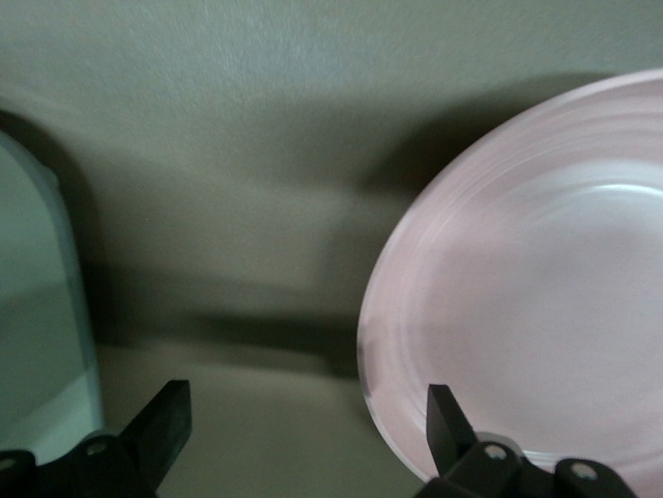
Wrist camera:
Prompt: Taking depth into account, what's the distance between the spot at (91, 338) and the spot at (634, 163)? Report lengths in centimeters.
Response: It comes to 23.7 centimeters.

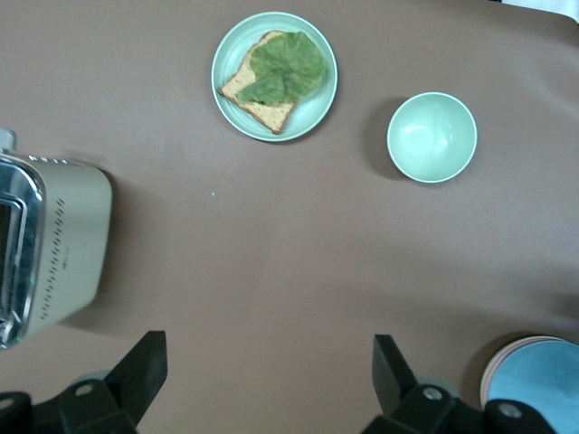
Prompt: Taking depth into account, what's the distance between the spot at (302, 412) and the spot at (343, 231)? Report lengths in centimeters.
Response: It comes to 33.6 centimeters.

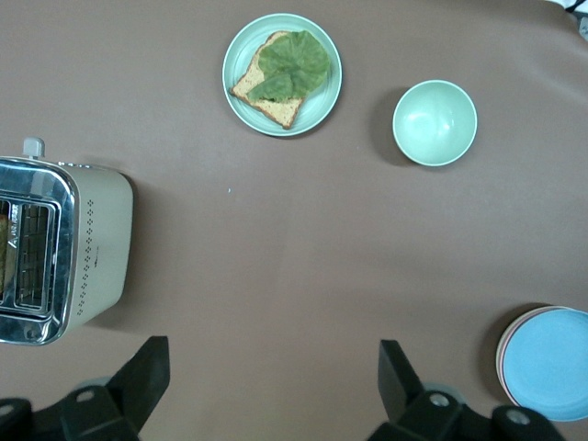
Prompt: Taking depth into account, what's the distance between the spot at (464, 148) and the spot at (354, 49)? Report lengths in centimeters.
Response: It comes to 25.1 centimeters.

